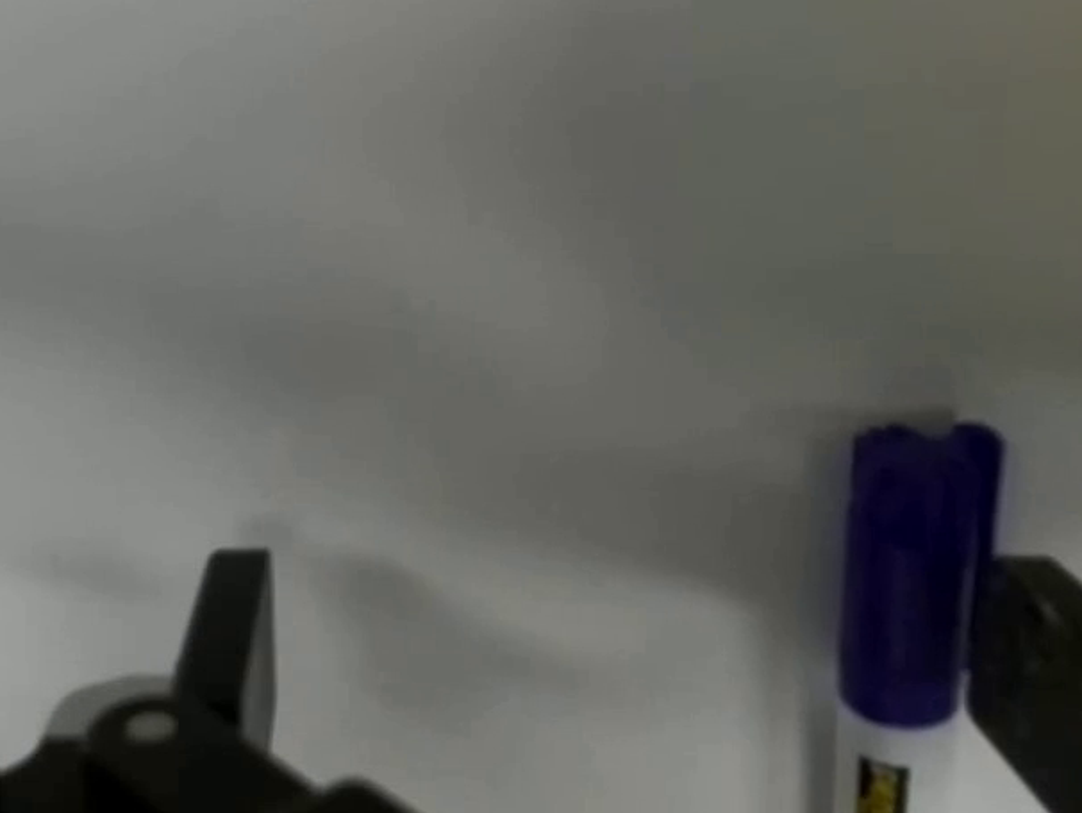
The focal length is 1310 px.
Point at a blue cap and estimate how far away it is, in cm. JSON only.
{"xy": [922, 508], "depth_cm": 15.9}
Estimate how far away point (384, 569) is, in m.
0.18
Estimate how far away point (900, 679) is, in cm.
16.8
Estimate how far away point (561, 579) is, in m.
0.18
